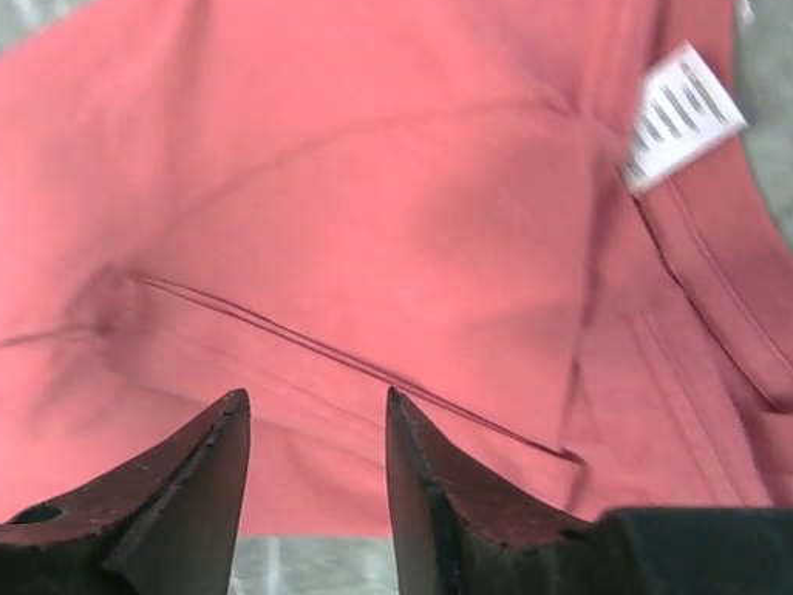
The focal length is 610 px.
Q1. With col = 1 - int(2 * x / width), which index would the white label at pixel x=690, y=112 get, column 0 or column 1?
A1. Column 0

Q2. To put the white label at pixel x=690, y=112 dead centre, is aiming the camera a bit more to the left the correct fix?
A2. No

